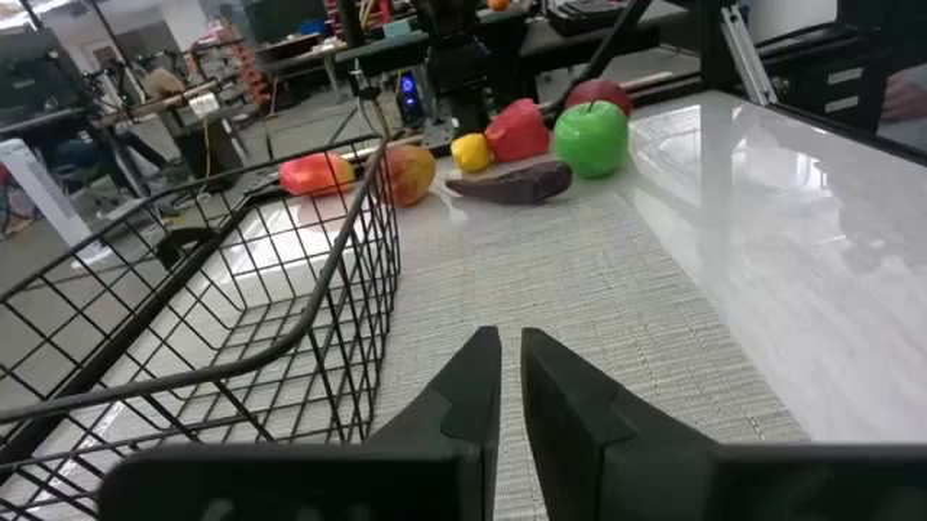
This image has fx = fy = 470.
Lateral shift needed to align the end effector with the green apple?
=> Right: 10.9 centimeters.
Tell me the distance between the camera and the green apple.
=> 46.0 centimeters.
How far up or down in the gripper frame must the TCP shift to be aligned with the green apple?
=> Up: 2.3 centimeters.
